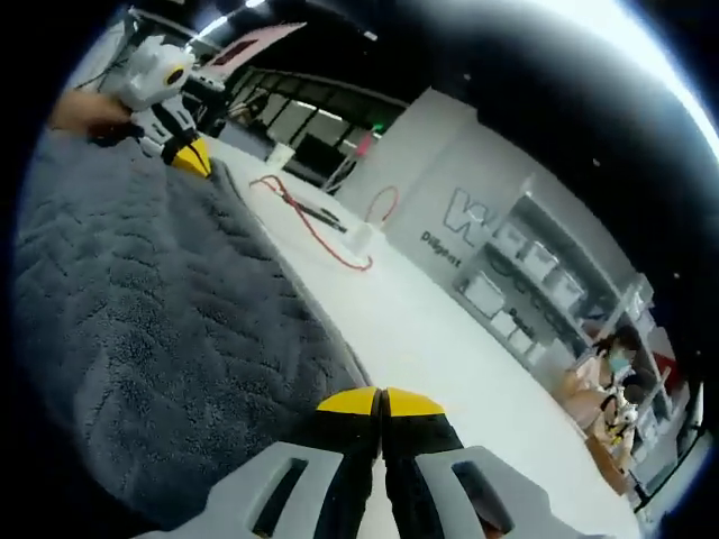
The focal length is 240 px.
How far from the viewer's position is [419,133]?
2128 millimetres

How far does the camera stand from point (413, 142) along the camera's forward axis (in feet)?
7.061

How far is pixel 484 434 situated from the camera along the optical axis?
0.458ft

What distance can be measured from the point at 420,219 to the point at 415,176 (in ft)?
1.464

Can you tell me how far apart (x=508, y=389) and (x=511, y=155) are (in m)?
2.464

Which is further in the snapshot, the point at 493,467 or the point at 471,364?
the point at 471,364

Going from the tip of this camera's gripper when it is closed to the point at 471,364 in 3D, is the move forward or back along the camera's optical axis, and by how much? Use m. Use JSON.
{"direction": "forward", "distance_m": 0.144}

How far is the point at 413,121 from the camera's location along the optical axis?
212.6cm

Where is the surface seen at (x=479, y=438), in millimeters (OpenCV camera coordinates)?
(77, 116, 133)

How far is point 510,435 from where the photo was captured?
14.4 centimetres

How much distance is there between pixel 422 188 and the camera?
2167 mm

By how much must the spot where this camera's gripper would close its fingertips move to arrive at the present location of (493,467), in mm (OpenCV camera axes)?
(23, -2, -82)

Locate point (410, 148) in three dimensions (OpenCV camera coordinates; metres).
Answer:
(0.381, -1.348, 2.166)

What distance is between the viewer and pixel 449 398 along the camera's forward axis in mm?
182

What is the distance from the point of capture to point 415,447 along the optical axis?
2.43 inches

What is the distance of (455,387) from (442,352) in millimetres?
82

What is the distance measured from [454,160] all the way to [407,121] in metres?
0.676

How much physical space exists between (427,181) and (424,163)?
20.6 cm

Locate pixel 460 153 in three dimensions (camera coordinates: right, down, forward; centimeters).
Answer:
(87.4, -128.0, 205.1)

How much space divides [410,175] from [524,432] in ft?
7.768

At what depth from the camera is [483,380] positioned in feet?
0.776
